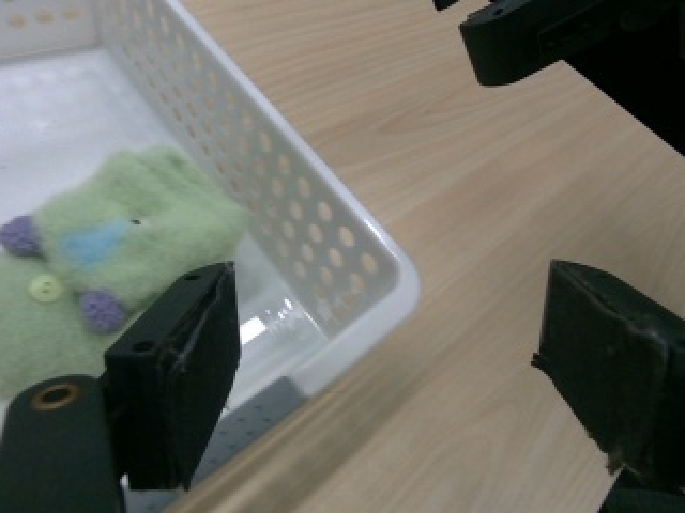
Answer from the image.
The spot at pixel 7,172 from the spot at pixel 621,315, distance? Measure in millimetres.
289 millimetres

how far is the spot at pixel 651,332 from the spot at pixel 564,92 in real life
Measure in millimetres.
449 millimetres

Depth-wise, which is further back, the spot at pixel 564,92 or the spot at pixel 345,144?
The spot at pixel 564,92

